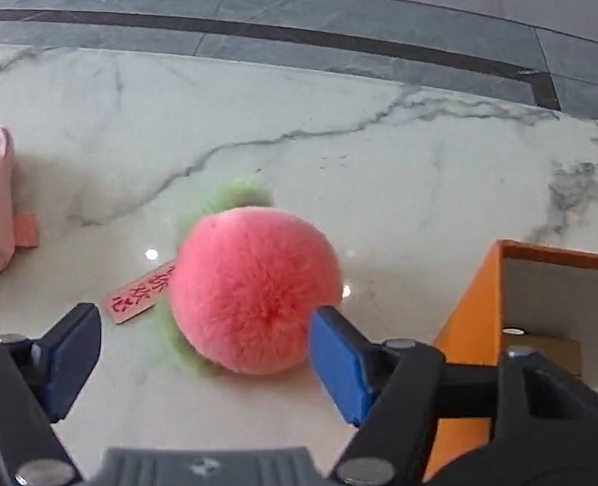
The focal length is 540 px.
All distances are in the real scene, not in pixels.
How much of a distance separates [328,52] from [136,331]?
3.098ft

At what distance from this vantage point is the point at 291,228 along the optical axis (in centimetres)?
25.2

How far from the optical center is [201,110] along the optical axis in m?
0.39

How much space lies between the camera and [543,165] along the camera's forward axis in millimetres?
378

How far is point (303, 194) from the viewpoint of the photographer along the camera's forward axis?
0.35 meters

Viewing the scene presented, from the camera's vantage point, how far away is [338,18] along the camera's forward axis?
1.19 meters

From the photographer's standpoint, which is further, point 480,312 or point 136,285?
point 136,285

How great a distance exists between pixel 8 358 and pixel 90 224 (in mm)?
256

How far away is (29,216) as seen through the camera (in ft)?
1.04

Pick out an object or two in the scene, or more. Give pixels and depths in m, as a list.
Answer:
- fluffy pink peach toy [254,291]: 0.236 m
- red tag [141,294]: 0.297 m
- orange-rimmed box [472,309]: 0.204 m

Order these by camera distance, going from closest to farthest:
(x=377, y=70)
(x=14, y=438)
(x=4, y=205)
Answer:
(x=14, y=438), (x=4, y=205), (x=377, y=70)

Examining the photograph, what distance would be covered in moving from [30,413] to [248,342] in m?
0.17

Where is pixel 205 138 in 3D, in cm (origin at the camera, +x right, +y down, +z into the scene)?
(-6.5, -7.3, 37.3)

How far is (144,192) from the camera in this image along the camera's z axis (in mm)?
342

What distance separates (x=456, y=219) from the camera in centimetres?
34.4

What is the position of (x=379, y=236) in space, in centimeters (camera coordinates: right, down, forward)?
(4.9, -0.4, 33.4)

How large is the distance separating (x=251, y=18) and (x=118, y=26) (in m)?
0.31
